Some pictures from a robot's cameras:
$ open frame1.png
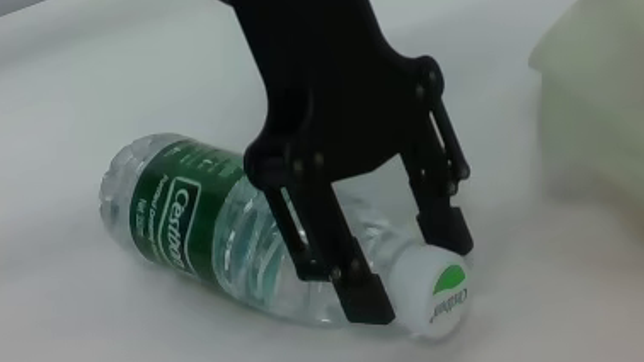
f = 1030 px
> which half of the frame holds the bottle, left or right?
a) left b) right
a
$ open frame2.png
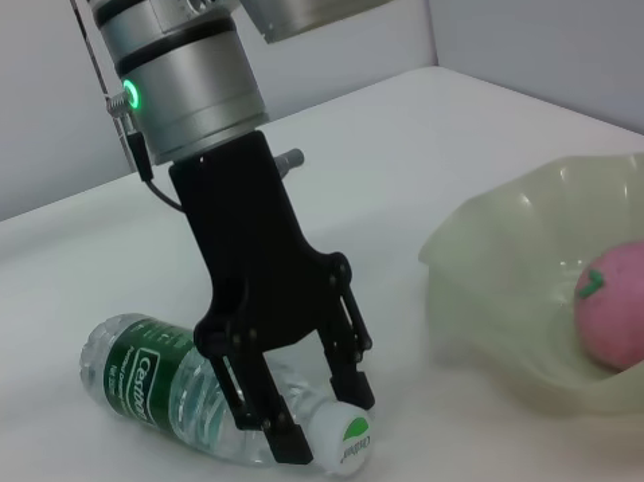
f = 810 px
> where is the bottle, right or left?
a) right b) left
b
